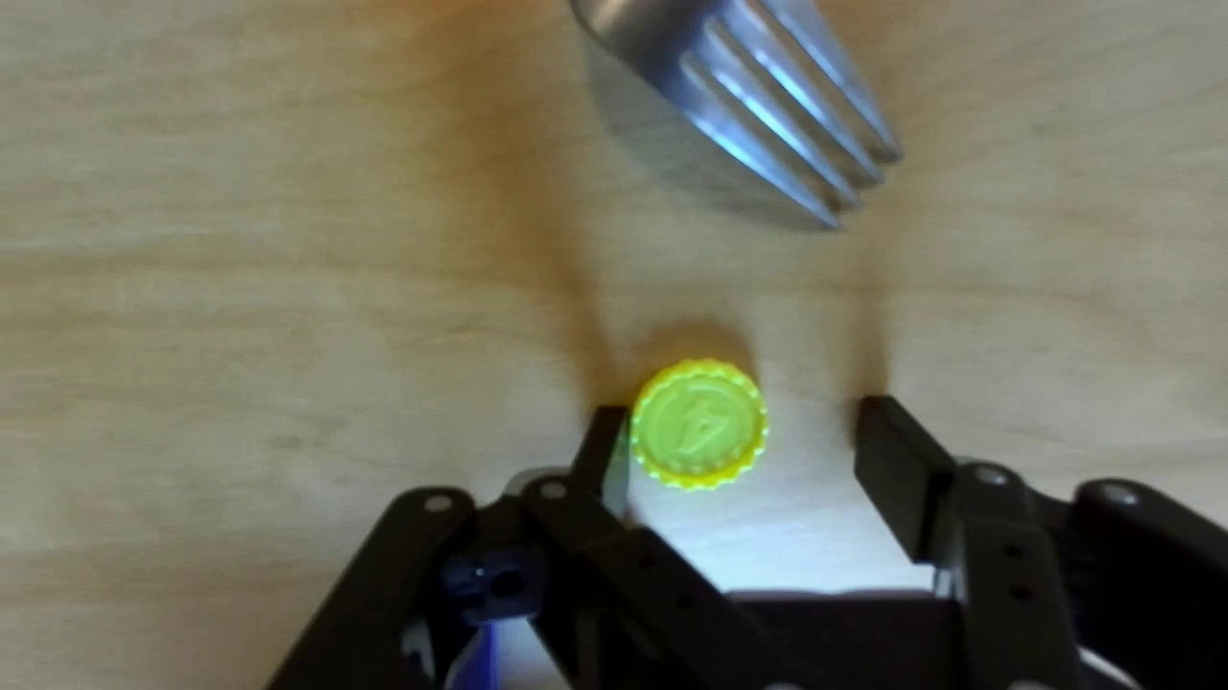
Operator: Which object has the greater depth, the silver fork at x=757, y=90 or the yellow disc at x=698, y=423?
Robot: the yellow disc
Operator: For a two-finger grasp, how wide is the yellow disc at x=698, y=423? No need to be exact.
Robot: 3 centimetres
